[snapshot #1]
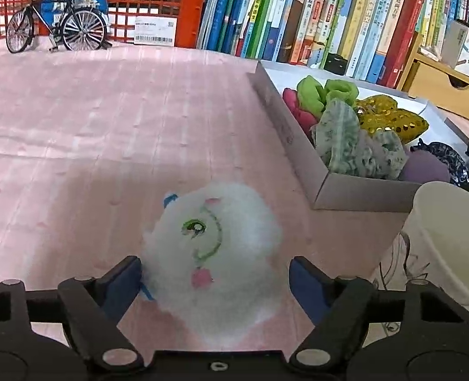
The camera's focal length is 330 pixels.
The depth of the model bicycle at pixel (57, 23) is 36.8 cm.
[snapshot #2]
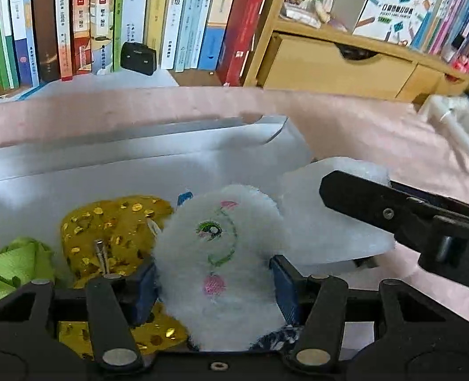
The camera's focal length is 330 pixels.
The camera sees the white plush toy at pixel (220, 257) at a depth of 13.8 cm.
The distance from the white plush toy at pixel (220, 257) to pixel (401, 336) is 8.7 cm.
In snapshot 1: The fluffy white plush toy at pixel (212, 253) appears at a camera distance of 15.1 cm.
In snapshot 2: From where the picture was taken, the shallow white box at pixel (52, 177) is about 23.0 cm away.
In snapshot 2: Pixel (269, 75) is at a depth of 35.0 cm.
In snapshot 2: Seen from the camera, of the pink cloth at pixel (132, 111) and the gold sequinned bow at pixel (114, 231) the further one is the pink cloth.
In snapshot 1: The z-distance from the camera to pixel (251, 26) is 46.1 cm.
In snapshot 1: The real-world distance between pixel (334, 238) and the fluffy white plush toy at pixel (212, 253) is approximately 11.0 cm.
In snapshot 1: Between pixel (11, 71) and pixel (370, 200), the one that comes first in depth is pixel (370, 200).
